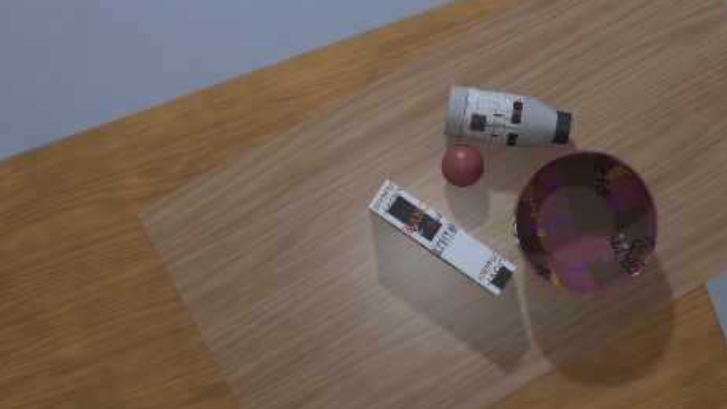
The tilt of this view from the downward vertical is 5°.
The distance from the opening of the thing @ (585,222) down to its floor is 5.6 cm.
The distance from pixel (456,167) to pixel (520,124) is 6.9 cm.
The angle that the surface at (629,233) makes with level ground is 55°.
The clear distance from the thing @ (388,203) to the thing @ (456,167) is 3.2 cm.
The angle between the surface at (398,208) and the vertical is 90°.
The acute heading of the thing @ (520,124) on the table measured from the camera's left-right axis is 9°.
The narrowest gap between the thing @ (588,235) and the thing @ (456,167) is 4.1 cm.
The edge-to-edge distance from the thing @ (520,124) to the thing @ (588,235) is 1.5 cm.
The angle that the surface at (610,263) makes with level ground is 53°.
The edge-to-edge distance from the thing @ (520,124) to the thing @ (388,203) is 6.5 cm.
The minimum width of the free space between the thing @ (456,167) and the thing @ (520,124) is 0.5 cm.
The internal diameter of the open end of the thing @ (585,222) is 12.4 cm.
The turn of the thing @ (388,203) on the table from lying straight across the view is 34°.
